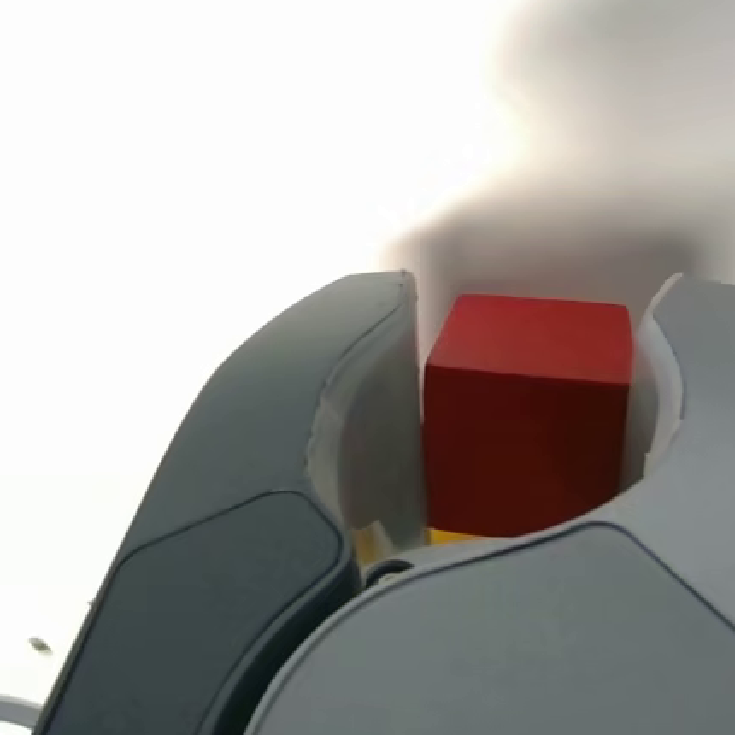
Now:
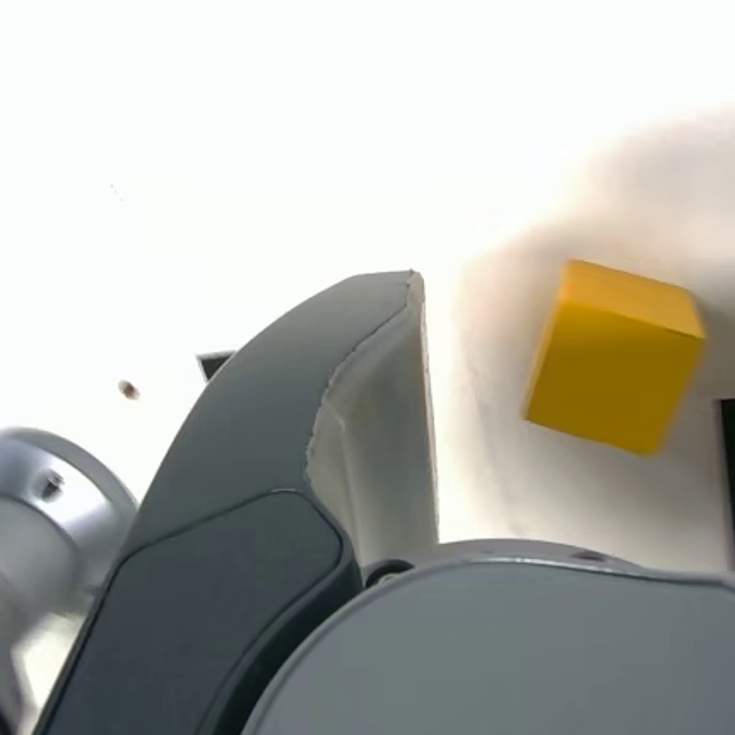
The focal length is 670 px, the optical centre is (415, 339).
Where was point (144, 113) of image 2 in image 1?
out of view
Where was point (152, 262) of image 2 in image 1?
[5, 536]
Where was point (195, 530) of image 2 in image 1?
on the gripper
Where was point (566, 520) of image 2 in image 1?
hidden
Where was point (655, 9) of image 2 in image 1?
[364, 221]
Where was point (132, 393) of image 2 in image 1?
[41, 644]
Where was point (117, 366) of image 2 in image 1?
[15, 626]
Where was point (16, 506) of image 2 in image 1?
out of view
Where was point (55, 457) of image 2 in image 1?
out of view
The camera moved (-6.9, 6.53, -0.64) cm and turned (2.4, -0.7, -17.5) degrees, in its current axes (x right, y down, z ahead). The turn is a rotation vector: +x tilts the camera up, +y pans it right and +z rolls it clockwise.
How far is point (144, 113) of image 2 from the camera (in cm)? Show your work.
Match in image 1: out of view, so can't triangulate
Estimated depth: about 23.5 cm
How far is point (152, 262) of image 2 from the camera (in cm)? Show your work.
Match in image 1: (5, 536)
Lens distortion: small
Corrected for the turn = (5, 536) rotated by (-2.4, 0.7, 17.5) degrees = (-32, 433)
Disparity in x = -32 - 152 = -184 px
Pixels from centre = -32 - 415 = -447 px
Depth = (focal length * move right - pixels from centre * move ahead) / disparity = (670 * (-6.9) - (-447) * (-0.64)) / (-184) = (-4623 - 286.08) / (-184) = -4909.08 / (-184) = 26.7 cm
